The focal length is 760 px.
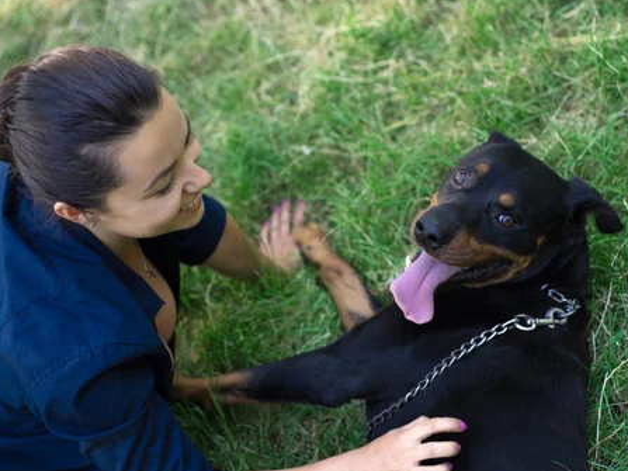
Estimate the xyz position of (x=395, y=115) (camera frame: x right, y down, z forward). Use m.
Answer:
(0.47, -0.69, 4.38)

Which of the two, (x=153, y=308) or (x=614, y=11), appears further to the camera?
(x=614, y=11)

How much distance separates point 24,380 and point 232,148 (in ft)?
7.53

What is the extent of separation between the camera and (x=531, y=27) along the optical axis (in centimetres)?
423

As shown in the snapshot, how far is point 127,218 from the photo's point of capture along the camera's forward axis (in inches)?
102

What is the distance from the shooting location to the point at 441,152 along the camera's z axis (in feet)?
13.1

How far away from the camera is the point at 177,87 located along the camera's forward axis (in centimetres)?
496

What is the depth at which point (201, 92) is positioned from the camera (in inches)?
192

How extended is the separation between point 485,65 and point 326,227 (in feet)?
4.10

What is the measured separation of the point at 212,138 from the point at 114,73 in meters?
2.18

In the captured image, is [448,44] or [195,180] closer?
[195,180]

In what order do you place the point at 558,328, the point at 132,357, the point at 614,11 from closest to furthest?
the point at 132,357, the point at 558,328, the point at 614,11

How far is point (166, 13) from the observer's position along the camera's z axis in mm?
5319

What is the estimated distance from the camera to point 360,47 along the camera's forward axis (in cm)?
455

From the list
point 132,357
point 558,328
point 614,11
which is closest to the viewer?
point 132,357

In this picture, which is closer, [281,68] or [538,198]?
[538,198]

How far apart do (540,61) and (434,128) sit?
66 cm

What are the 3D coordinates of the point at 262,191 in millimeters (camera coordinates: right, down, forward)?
(-295, -248, 4354)

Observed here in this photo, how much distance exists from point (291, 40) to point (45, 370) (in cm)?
313

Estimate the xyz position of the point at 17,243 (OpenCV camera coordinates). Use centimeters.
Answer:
(-96, 3, 250)

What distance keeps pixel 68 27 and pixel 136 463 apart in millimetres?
3926

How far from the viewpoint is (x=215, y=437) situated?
11.3 feet

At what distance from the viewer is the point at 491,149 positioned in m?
3.21
